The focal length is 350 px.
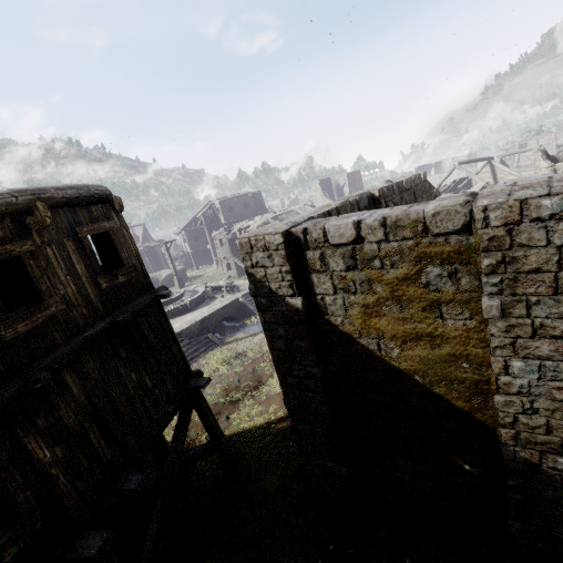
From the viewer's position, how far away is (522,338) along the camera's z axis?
4843 mm

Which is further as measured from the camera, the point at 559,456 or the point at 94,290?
the point at 94,290

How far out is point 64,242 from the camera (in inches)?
300

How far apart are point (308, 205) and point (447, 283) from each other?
3916 cm

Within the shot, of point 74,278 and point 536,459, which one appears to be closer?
point 536,459

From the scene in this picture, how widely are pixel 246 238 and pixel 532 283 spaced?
16.8 feet

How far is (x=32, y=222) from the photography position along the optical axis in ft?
22.6

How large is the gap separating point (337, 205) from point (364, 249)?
3.19 meters

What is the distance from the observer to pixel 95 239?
953cm

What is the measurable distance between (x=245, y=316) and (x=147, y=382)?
60.5ft

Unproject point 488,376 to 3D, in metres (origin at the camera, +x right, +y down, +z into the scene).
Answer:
(3.42, 1.57, 5.62)

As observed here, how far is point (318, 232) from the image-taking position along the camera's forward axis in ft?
21.8

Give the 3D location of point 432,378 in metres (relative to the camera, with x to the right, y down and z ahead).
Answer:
(2.76, 1.76, 6.26)

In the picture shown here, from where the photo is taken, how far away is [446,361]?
5.98 meters

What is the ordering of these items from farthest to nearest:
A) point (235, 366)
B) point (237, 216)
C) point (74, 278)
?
point (237, 216)
point (235, 366)
point (74, 278)

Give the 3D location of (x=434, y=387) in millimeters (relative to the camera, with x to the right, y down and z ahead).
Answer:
(2817, 1938, 6294)

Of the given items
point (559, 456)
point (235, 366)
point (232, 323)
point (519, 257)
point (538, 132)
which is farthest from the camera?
point (538, 132)

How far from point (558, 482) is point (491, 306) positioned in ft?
10.3

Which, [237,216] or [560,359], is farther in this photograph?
[237,216]

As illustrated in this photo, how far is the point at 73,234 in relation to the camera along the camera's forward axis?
786 centimetres

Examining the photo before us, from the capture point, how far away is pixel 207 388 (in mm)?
18226

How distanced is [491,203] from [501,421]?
11.6 feet

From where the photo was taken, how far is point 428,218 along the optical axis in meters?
5.33
